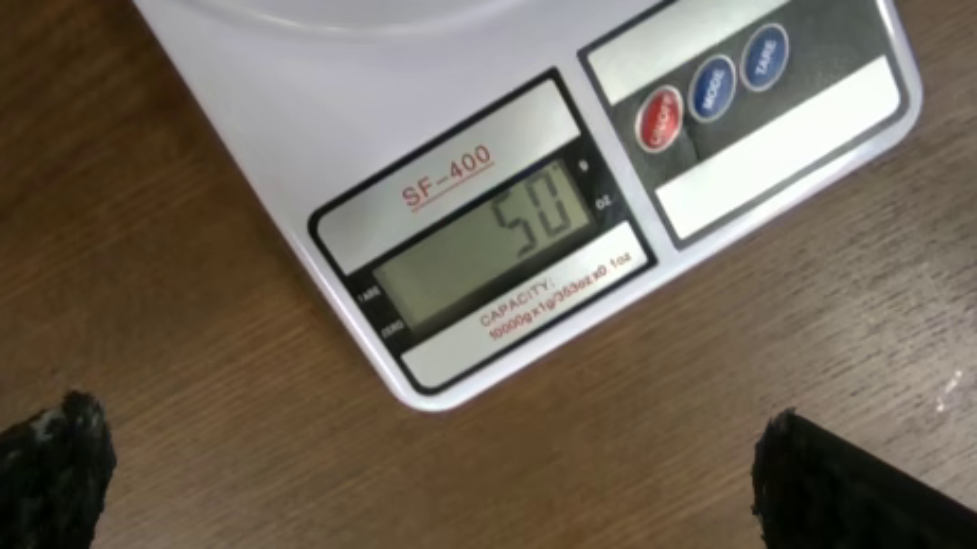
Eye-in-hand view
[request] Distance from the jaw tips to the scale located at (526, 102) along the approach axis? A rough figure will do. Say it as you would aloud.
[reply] Eight centimetres
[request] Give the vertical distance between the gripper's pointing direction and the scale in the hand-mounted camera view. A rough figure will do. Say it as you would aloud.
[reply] Up two centimetres
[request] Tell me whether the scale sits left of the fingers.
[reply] Nope
